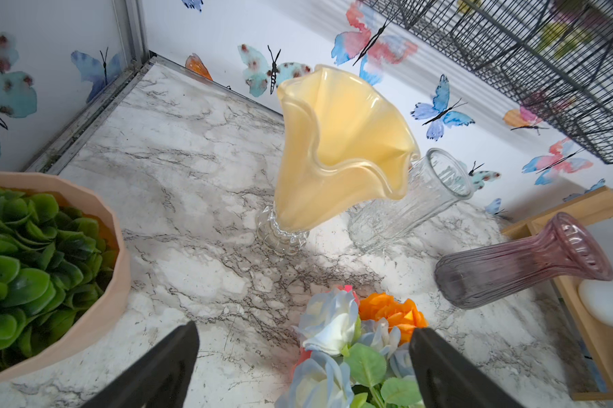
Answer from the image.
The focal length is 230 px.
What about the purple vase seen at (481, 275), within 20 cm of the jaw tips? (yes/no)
no
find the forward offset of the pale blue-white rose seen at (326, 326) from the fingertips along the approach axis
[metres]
0.079
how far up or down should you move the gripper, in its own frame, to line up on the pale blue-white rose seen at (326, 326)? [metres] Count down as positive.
0.097
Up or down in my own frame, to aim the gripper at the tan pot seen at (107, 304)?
down
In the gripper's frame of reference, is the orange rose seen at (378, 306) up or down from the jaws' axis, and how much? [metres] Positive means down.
0.178
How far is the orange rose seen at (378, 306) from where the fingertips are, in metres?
0.269
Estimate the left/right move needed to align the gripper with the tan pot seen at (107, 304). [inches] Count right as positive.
-6.0
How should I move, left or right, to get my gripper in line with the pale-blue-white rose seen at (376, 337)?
right
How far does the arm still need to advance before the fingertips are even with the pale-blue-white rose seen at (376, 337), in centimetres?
9.6
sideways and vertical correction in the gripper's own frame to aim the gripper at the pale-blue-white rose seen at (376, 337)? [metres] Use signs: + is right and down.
[0.077, 0.136]
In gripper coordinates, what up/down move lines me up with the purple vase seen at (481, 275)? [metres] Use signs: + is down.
0.186
